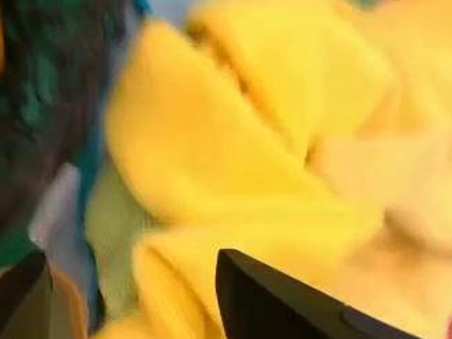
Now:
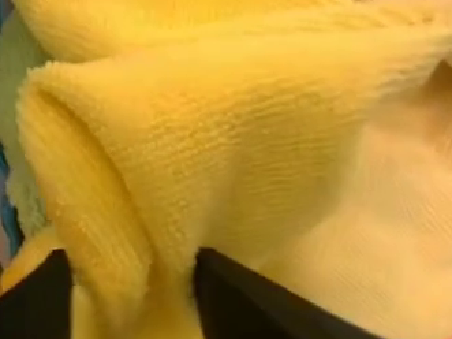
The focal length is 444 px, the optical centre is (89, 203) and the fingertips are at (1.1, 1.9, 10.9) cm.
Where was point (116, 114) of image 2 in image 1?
[191, 260]
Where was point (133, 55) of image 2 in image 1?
[201, 227]
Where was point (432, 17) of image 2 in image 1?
[366, 214]
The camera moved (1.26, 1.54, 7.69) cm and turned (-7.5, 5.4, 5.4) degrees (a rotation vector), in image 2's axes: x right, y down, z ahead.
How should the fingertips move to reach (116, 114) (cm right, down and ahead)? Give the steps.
Match in image 1: (191, 260)
Lens distortion: small
With the camera's turn undone = (191, 260) rotated by (7.5, -5.4, -5.4) degrees = (149, 193)
Disparity in y = 193 - 114 = 79 px
Pixels from centre = 193 - 203 = -10 px
Depth = (focal length · move down - pixels from centre · move ahead) / disparity = (444 · 1.54 - (-10) · 7.69) / 79 = (683.76 - (-76.9)) / 79 = 760.66 / 79 = 9.6 cm
Right of the camera = (x - centre x) · depth / focal length = (116 - 89) · 9.6 / 444 = 0.6 cm
Down from the camera = (y - centre y) · depth / focal length = (114 - 203) · 9.6 / 444 = -1.9 cm
Offset = (right, down, depth) - fingertips = (0.6, -1.9, 9.6) - (1.1, 1.9, 10.9) = (-0.5, -3.8, -1.3) cm
Between the fingers? no
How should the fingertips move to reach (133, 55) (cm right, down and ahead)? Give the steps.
Match in image 1: (201, 227)
Lens distortion: small
With the camera's turn undone = (201, 227) rotated by (7.5, -5.4, -5.4) degrees = (157, 160)
Disparity in y = 160 - 55 = 105 px
Pixels from centre = 160 - 203 = -43 px
Depth = (focal length · move down - pixels from centre · move ahead) / disparity = (444 · 1.54 - (-43) · 7.69) / 105 = (683.76 - (-330.67)) / 105 = 1014.43 / 105 = 9.7 cm
Right of the camera = (x - centre x) · depth / focal length = (133 - 89) · 9.7 / 444 = 1.0 cm
Down from the camera = (y - centre y) · depth / focal length = (55 - 203) · 9.7 / 444 = -3.2 cm
Offset = (right, down, depth) - fingertips = (1.0, -3.2, 9.7) - (1.1, 1.9, 10.9) = (-0.1, -5.1, -1.2) cm
Between the fingers? no
